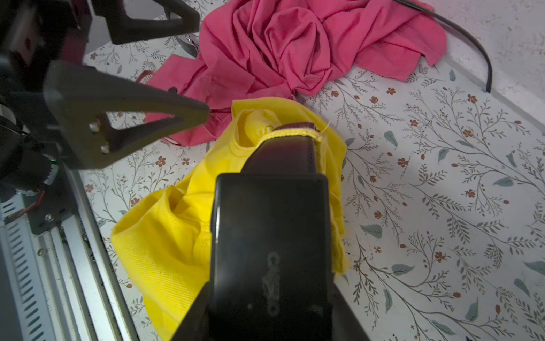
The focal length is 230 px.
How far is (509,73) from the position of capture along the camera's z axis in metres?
0.447

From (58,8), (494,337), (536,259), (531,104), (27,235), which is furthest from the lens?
(531,104)

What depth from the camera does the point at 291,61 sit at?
1.432 feet

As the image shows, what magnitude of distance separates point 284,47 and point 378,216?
0.328 metres

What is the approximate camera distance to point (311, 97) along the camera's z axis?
46.6 cm

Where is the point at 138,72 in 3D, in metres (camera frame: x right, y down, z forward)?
(-0.298, -0.203, 0.511)

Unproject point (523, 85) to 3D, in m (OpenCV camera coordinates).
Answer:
(0.473, -0.149, 0.439)

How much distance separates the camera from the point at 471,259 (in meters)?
0.347

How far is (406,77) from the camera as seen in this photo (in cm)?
45.3

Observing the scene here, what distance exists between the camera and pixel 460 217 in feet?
1.211

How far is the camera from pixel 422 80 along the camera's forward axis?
0.467 meters

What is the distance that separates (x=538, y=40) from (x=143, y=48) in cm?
76.7

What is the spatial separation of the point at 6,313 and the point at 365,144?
0.618 metres

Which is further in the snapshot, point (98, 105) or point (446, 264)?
point (446, 264)

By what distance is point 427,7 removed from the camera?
1.592ft

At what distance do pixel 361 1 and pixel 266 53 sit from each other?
0.737 ft

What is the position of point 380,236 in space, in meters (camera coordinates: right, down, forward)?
(0.167, 0.094, 0.365)

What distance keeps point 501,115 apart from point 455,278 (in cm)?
30.1

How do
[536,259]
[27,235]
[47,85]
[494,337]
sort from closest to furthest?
[47,85]
[494,337]
[536,259]
[27,235]

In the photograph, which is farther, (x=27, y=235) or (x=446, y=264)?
(x=27, y=235)

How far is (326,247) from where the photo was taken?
0.248 ft

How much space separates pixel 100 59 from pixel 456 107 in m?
0.763

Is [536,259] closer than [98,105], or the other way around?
[98,105]
